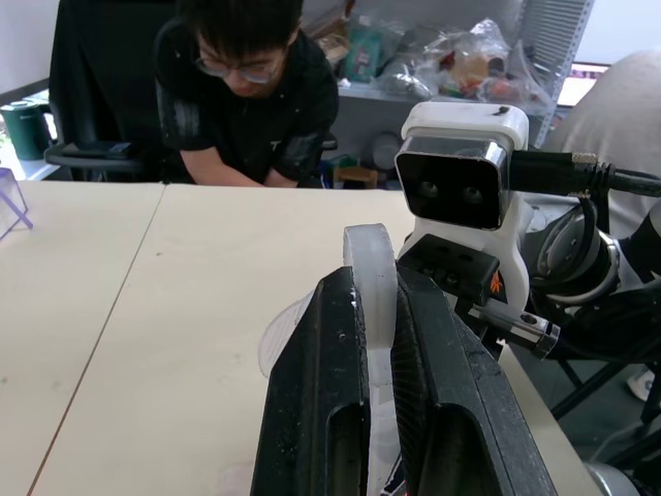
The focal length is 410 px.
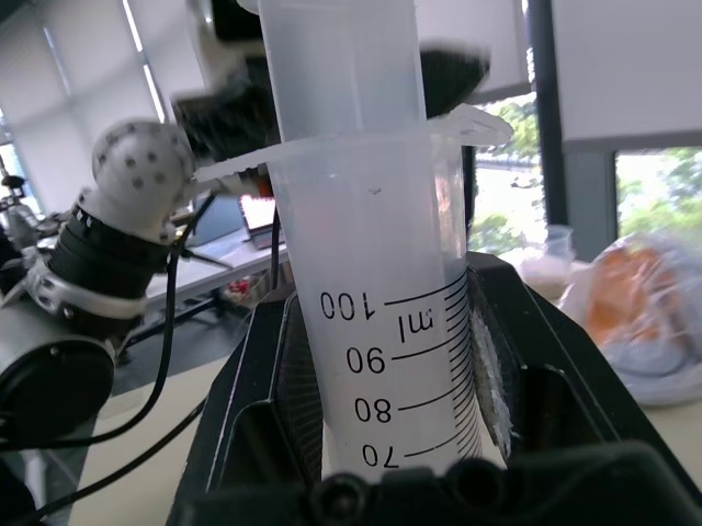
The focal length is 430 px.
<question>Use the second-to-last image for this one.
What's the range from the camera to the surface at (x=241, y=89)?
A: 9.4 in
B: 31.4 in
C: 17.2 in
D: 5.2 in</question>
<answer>B</answer>
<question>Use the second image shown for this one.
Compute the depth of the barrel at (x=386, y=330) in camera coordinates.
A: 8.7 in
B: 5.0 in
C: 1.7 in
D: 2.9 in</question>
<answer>D</answer>
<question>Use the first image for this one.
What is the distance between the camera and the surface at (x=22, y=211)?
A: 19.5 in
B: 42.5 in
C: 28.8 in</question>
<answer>A</answer>
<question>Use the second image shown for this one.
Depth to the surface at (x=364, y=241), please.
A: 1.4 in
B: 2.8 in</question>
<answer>B</answer>
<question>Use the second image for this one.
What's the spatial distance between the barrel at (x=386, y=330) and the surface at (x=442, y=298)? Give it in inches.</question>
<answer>0.4 in</answer>
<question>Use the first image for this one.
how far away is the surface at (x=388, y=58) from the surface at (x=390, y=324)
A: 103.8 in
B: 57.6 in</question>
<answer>B</answer>
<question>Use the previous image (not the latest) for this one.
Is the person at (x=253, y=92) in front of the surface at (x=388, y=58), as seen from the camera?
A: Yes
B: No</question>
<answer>A</answer>
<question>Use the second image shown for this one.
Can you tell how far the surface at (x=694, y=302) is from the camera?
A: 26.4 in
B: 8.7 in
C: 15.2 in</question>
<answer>C</answer>
